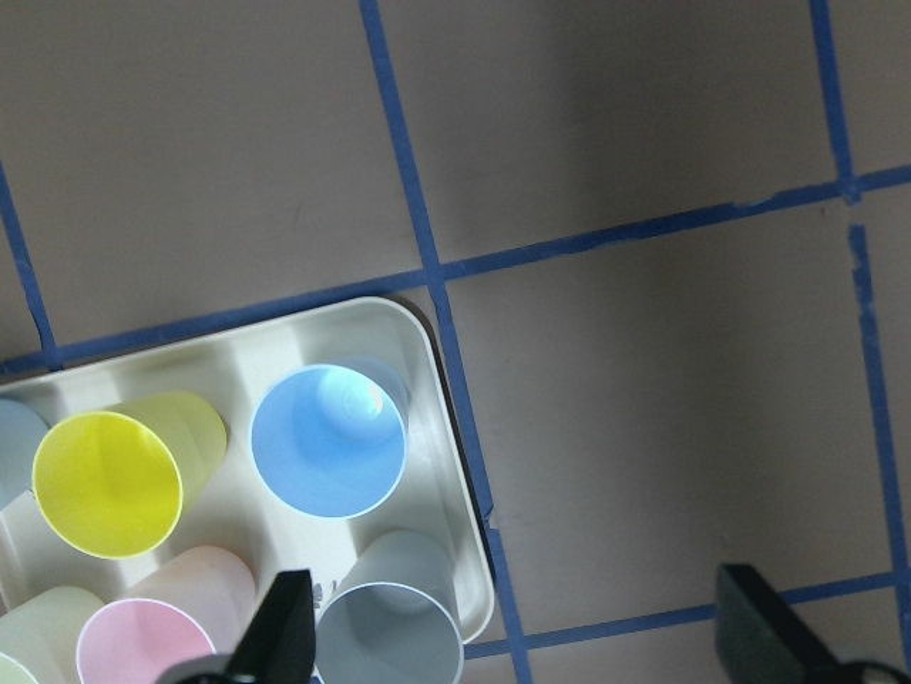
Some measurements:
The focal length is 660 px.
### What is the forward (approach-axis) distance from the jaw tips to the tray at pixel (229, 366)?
9.3in.

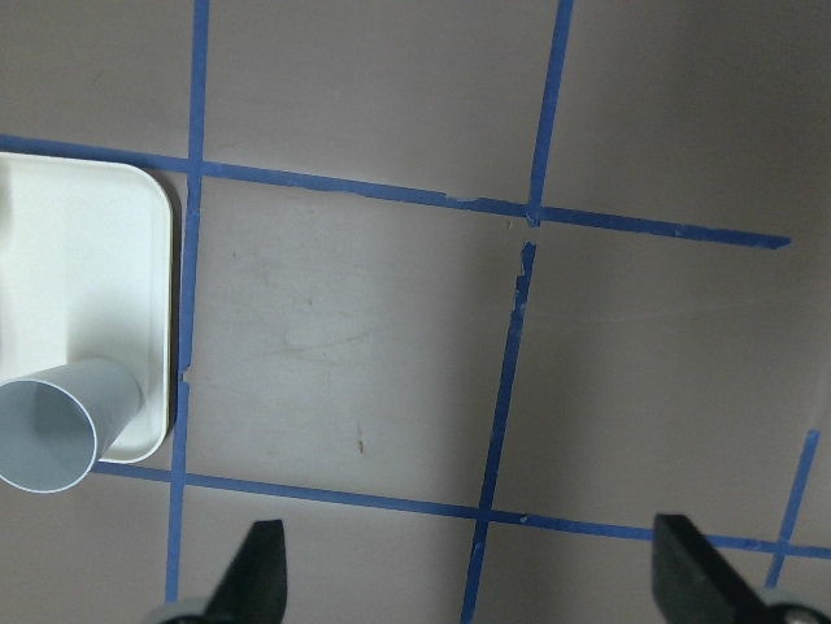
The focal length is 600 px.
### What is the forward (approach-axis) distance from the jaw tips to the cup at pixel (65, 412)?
10.5in.

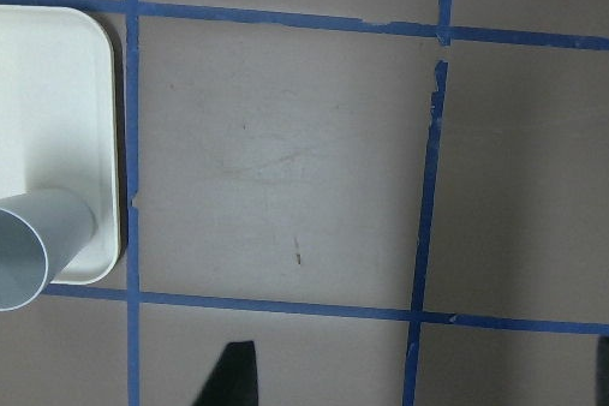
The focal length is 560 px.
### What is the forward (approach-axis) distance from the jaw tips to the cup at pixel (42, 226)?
8.5in.

